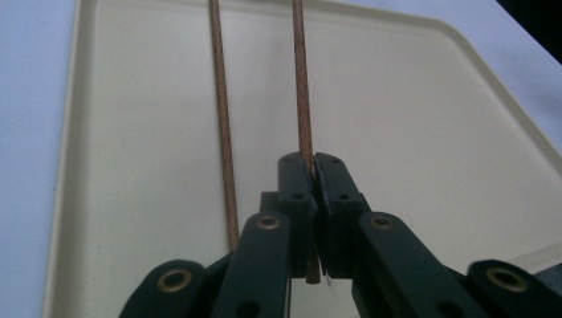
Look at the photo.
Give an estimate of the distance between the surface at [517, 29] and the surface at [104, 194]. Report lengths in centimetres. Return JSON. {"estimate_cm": 58.7}
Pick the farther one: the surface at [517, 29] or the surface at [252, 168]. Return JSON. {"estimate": "surface at [517, 29]"}
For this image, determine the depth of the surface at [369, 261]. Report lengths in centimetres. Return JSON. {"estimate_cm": 6.5}
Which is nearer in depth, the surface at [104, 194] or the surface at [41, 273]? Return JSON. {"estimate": "surface at [41, 273]"}
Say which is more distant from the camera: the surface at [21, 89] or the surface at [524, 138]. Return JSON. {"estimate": "surface at [524, 138]"}
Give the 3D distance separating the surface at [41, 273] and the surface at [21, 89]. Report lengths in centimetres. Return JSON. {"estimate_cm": 10.1}
